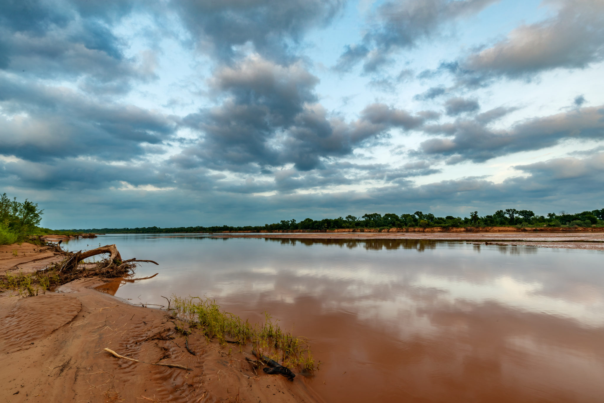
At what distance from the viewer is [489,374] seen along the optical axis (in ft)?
14.3

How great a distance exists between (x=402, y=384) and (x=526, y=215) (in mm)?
87631

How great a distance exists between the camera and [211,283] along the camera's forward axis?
11.5 m

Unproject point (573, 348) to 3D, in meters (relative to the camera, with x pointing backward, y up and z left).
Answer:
(-5.25, -3.21, -5.92)

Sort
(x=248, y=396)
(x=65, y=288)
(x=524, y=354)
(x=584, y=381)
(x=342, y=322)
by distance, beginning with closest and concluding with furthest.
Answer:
(x=248, y=396) → (x=584, y=381) → (x=524, y=354) → (x=342, y=322) → (x=65, y=288)

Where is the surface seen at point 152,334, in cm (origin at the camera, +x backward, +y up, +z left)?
(-546, -301, 339)

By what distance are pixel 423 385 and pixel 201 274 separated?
41.9 ft

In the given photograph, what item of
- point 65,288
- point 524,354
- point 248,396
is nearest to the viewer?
point 248,396

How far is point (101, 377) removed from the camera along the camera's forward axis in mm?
3699

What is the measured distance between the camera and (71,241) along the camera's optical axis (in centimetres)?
5275

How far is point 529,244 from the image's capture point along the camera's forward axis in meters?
29.0

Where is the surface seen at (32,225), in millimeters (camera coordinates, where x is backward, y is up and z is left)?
(-26062, -2589, 29194)

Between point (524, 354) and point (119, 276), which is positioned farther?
point (119, 276)

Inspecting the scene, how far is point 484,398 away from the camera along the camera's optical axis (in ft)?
12.3

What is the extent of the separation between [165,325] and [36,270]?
11728 millimetres

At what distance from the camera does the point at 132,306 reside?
7953 mm

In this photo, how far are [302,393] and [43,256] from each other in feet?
93.2

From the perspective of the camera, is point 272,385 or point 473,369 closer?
point 272,385

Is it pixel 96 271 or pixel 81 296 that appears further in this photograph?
pixel 96 271

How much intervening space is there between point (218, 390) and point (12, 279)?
1233 cm

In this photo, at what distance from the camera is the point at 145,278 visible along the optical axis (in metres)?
13.2

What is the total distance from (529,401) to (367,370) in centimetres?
239

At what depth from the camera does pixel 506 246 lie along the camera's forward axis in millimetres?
26594
